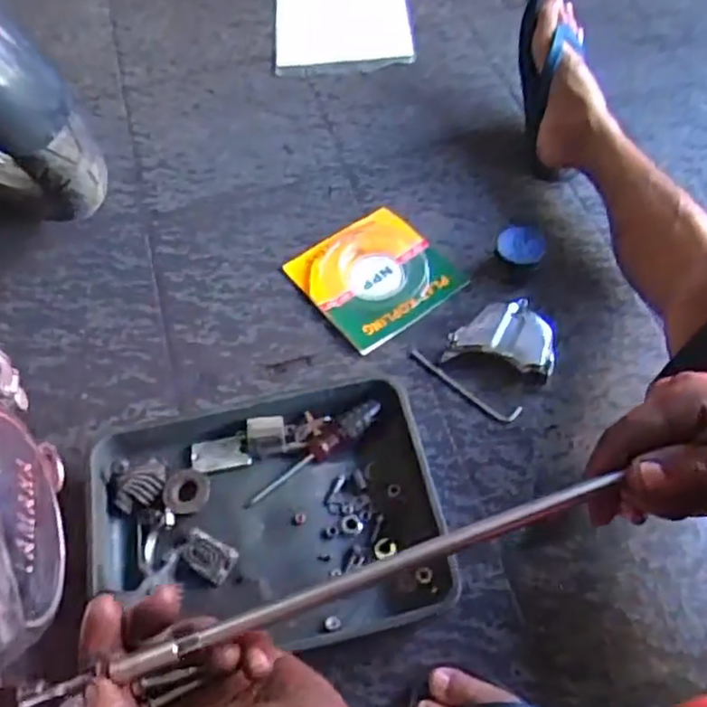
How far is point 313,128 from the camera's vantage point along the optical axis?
107.1cm

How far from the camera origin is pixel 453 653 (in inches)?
26.67

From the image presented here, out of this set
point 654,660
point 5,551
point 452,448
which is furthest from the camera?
point 452,448

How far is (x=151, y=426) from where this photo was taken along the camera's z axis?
775 millimetres

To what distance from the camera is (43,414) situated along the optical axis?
844 mm

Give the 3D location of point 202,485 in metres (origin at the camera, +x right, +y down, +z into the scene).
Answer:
(-0.165, 0.145, 0.764)

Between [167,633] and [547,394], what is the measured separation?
58.9 centimetres

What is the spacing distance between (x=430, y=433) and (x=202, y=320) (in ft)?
1.084

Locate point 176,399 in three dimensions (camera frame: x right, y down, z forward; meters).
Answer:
(-0.214, 0.055, 0.842)

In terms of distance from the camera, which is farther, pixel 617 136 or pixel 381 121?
pixel 381 121

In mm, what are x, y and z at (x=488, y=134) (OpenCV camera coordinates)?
(207, -335, 1062)

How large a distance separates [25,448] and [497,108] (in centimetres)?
92.6

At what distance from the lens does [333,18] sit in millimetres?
1351

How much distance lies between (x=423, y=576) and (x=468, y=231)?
18.17 inches

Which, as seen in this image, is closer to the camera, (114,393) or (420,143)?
(114,393)

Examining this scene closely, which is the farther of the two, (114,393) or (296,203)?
(296,203)

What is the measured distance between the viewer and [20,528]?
0.349 m

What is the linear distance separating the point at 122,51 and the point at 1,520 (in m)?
1.053

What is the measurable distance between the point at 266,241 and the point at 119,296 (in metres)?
0.208

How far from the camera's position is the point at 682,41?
1.139 m

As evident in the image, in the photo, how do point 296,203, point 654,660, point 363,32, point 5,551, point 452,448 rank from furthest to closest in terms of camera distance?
point 363,32 > point 296,203 > point 452,448 > point 654,660 > point 5,551

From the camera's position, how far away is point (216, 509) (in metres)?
0.751

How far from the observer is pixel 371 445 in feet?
2.555
